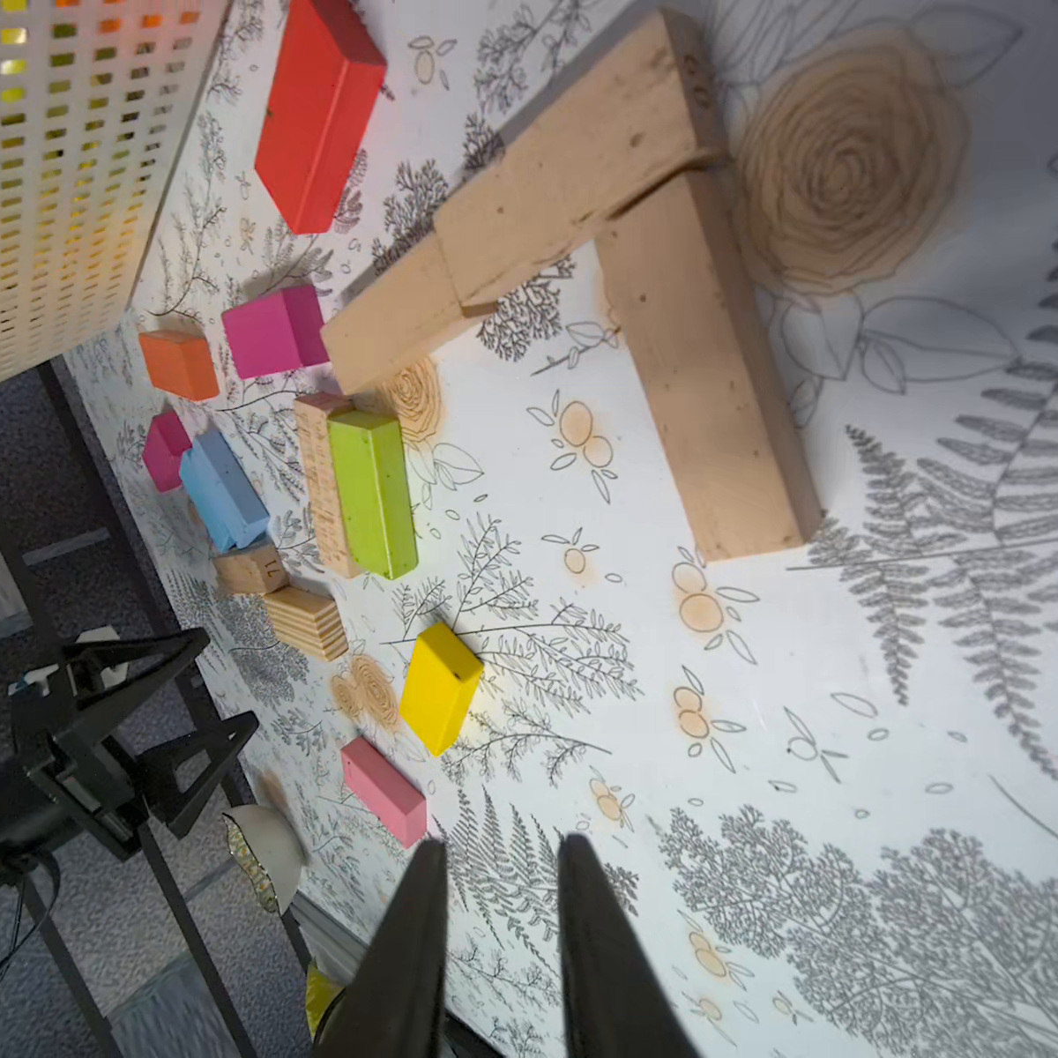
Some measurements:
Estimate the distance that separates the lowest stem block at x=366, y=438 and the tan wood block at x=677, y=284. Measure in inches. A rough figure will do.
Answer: ~5 in
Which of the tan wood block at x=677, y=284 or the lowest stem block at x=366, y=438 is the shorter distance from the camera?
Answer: the tan wood block
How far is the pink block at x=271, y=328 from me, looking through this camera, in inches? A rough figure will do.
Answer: ~9 in
